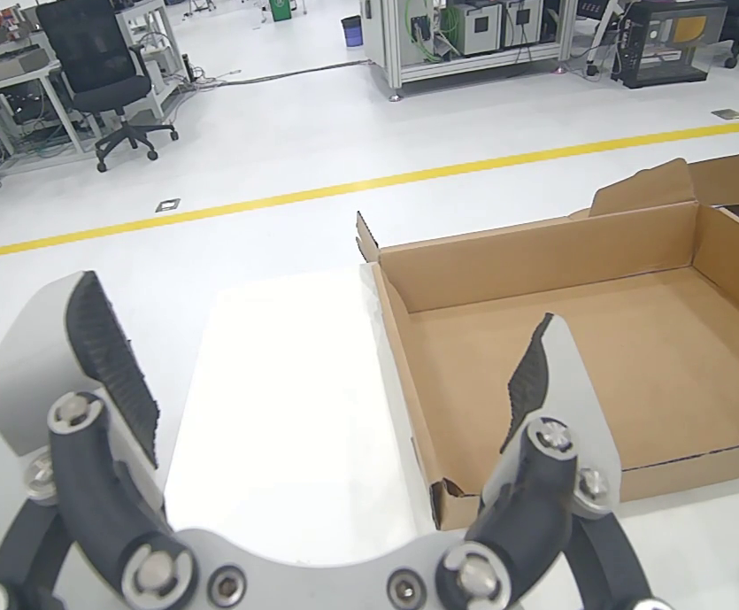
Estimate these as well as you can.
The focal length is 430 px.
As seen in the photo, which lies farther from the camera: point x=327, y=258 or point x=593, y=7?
Point x=593, y=7
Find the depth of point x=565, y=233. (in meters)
~0.42 m
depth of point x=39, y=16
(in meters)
~2.20 m
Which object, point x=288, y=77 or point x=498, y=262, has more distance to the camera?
Point x=288, y=77
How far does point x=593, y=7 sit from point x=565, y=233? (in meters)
~3.53 m
